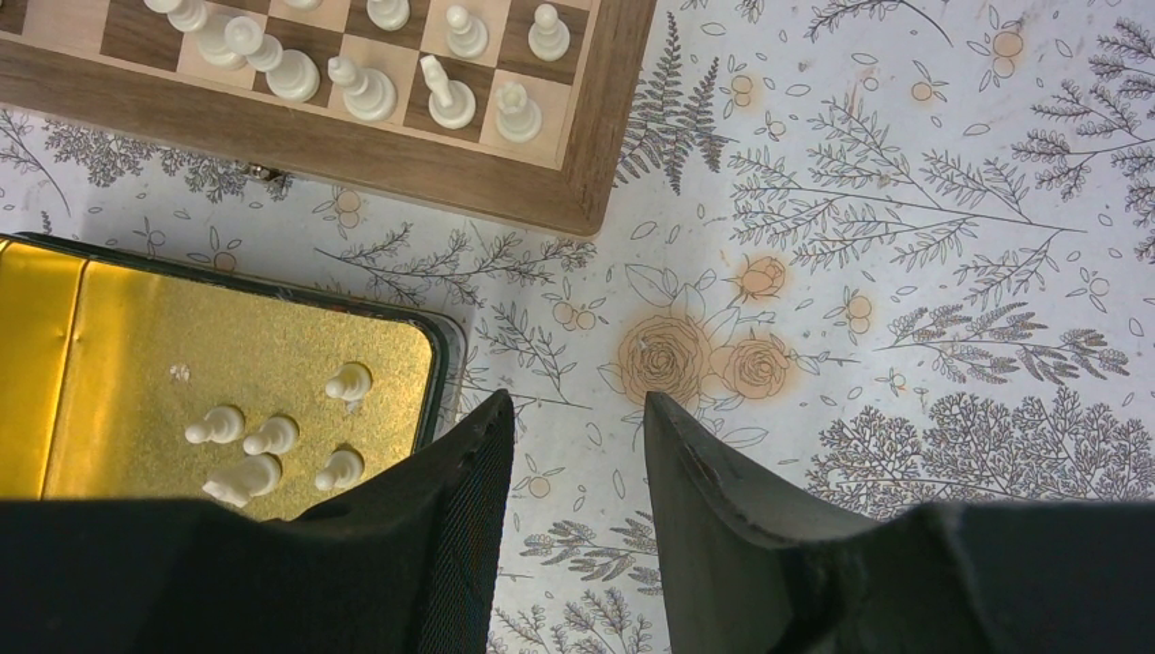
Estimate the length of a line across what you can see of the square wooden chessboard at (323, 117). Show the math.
Real span: about 22.3 cm
Edge pixels: (64, 117), (627, 117)
Span in pixels = 627 - 64 = 563 px
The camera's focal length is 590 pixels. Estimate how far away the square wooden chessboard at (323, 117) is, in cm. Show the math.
Depth = focal length * real span / span in pixels = 590 * 22.3 / 563 = 23.4 cm
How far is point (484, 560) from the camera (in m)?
0.10
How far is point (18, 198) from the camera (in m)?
0.26
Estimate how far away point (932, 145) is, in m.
0.26
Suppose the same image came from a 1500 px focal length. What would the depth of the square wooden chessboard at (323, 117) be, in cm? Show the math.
Depth = focal length * real span / span in pixels = 1500 * 22.3 / 563 = 59.4 cm
